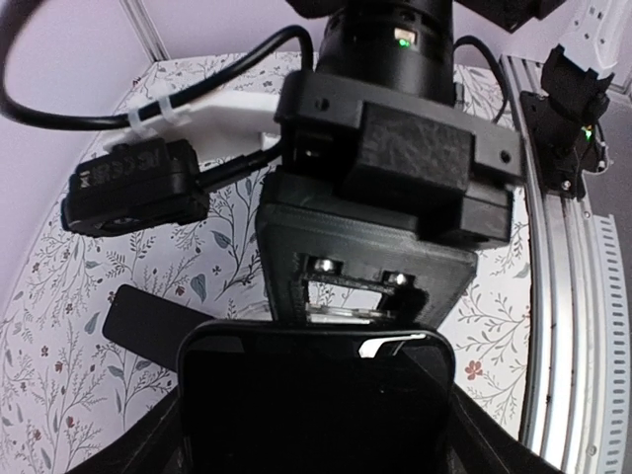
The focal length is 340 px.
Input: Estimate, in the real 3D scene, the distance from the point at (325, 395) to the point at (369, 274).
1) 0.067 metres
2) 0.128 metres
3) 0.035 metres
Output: 3
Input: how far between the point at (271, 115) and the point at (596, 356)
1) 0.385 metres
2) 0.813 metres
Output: 1
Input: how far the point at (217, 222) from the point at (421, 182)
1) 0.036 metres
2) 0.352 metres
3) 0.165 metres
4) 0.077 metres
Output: 2
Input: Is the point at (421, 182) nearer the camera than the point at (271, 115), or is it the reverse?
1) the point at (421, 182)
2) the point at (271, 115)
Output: 1
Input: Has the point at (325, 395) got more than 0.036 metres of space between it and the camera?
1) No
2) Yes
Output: 2
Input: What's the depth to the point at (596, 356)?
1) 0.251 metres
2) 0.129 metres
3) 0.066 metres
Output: 1
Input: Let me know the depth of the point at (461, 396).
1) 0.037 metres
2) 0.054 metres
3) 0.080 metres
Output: 3
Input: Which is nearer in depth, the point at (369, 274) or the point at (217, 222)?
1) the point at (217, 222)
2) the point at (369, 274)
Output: 2
